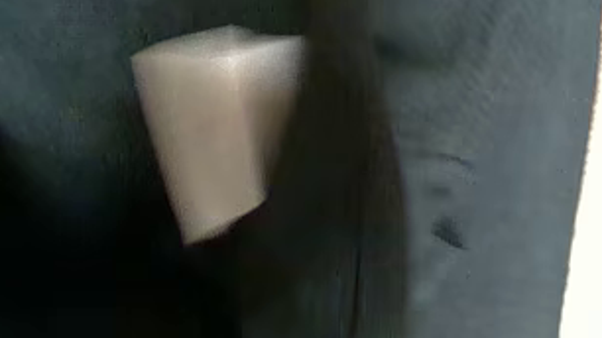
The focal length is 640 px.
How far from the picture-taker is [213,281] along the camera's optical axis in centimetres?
17.4

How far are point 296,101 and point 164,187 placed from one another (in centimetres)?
4.0

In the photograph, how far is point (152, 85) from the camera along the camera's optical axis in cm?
16.0

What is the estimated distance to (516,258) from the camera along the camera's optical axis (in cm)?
16.2

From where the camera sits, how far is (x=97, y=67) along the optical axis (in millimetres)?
162

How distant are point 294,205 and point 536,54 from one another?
70 millimetres

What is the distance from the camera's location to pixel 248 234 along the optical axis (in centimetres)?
16.8

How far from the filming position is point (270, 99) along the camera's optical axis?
0.158m

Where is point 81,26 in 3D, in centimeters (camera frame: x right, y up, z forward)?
(-4.8, 3.2, 15.9)

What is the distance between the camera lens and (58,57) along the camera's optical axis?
16.1 cm

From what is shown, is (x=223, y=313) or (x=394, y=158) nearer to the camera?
(x=394, y=158)

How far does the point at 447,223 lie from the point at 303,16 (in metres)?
0.061

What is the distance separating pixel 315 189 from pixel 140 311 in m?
0.057

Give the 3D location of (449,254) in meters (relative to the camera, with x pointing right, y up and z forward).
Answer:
(0.038, -0.022, 0.160)

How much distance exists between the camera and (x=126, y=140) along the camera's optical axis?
0.165 metres

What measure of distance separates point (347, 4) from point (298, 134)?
33mm

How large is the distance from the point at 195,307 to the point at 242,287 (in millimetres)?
15

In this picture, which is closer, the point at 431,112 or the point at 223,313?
the point at 431,112

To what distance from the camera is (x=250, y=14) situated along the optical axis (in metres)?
0.157

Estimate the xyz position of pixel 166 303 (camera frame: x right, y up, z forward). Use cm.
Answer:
(-3.4, -3.6, 17.7)

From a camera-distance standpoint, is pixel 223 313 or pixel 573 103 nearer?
pixel 573 103
